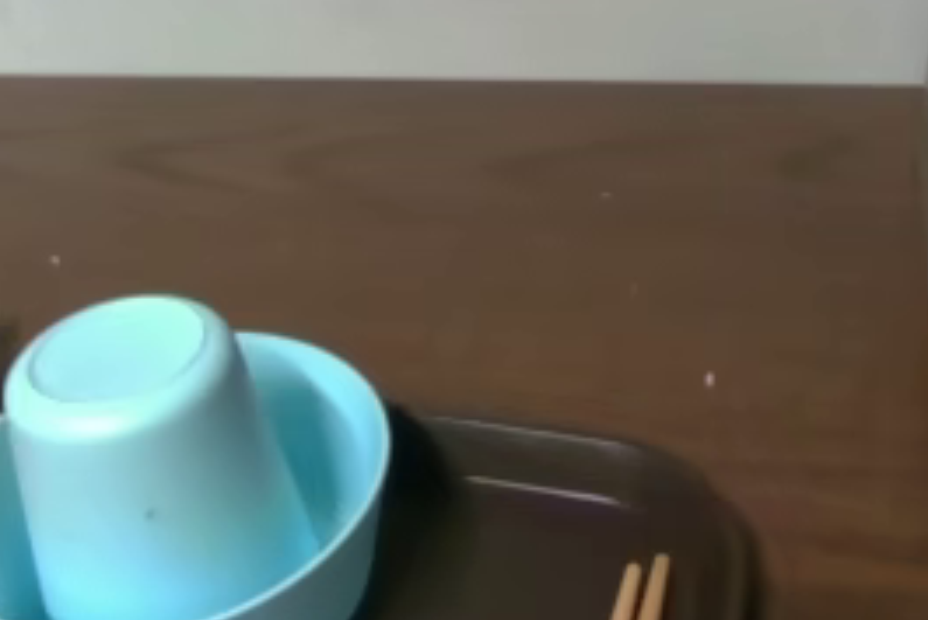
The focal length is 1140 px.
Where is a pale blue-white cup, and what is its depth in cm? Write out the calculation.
Position in the image: (166, 509)
Opposite edges: (75, 317), (199, 618)
Span in pixels = sqrt((199 - 75)^2 + (618 - 317)^2) = 326 px
Physical span: about 8.1 cm
Depth = focal length * physical span / span in pixels = 1140 * 8.1 / 326 = 28.3 cm
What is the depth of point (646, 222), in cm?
49.3
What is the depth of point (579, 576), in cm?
31.9
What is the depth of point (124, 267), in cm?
49.4
